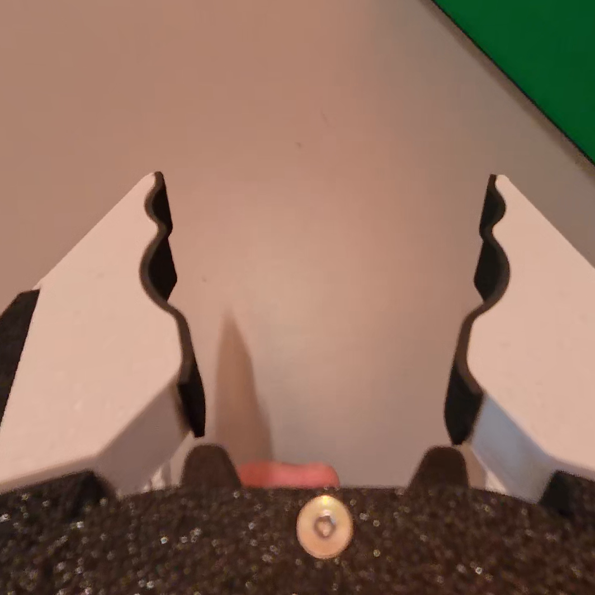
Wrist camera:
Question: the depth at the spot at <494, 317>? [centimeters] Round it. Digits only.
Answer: 8

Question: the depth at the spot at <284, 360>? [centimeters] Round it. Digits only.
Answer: 21

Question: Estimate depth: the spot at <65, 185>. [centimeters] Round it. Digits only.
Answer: 25

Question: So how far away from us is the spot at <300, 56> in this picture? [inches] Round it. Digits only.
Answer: 10

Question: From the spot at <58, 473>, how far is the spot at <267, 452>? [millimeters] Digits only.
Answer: 144

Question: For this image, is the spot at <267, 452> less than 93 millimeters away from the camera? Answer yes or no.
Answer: no

